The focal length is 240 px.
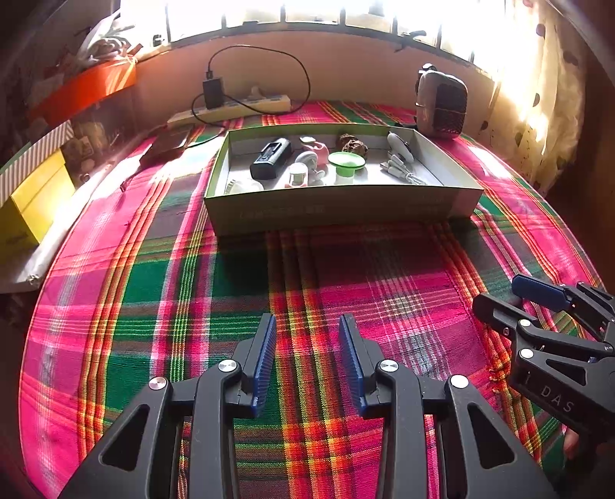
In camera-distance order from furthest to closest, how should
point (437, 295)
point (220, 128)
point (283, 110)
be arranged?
point (283, 110), point (220, 128), point (437, 295)

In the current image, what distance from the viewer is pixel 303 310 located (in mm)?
136

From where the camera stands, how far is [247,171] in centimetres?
23.5

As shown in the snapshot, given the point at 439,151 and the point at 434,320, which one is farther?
the point at 439,151

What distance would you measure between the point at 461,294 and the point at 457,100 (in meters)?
0.389

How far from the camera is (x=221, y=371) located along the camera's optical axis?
0.239ft

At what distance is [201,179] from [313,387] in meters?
0.229

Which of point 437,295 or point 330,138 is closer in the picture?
point 437,295

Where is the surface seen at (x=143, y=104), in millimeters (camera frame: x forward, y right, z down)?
(394, -417, -398)

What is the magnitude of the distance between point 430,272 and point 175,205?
23.0cm

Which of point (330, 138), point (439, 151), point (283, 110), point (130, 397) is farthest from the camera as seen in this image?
point (283, 110)

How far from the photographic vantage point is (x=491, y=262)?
0.162 m

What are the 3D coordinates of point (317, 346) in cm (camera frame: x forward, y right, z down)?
(12.1, 0.5, 4.6)

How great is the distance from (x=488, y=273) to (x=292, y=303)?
16.0 cm

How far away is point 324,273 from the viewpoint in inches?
6.02

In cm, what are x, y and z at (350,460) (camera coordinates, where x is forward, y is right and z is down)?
(8.1, 2.0, 9.4)

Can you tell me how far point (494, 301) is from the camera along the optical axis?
113 mm

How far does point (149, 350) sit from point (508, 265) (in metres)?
0.290

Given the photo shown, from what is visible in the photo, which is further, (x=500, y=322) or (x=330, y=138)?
(x=330, y=138)

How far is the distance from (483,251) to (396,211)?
0.092 m

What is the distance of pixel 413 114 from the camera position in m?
0.476

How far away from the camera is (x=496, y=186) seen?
256 millimetres

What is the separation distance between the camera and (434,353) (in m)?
0.116
